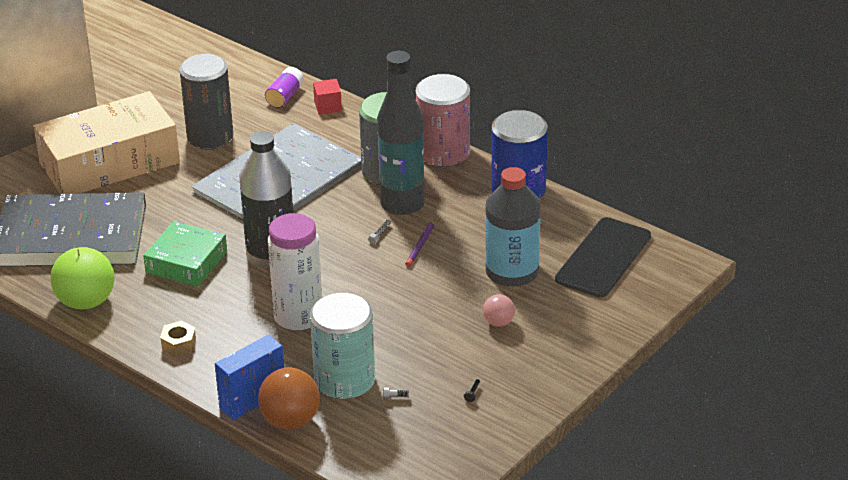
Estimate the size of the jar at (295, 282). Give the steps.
True span ~ 15.1 cm
Edges: (291, 213), (299, 330)
Span in pixels = sqrt((299 - 291)**2 + (330 - 213)**2) = 117 px
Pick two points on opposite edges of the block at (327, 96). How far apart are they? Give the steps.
True span ~ 4.6 cm
Edges: (325, 80), (329, 112)
Span in pixels = sqrt((329 - 325)**2 + (112 - 80)**2) = 32 px
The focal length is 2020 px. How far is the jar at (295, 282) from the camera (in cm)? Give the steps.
Distance = focal length * true span / span in pixels = 2020 * 15.1 / 117 = 260.7 cm
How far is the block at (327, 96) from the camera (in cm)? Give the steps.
Distance = focal length * true span / span in pixels = 2020 * 4.6 / 32 = 290.4 cm
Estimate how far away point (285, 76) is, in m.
2.923
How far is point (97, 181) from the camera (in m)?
2.762
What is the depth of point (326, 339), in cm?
236.3
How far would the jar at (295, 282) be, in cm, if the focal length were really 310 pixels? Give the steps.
Distance = focal length * true span / span in pixels = 310 * 15.1 / 117 = 40.0 cm
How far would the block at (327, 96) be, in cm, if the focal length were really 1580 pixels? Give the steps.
Distance = focal length * true span / span in pixels = 1580 * 4.6 / 32 = 227.1 cm
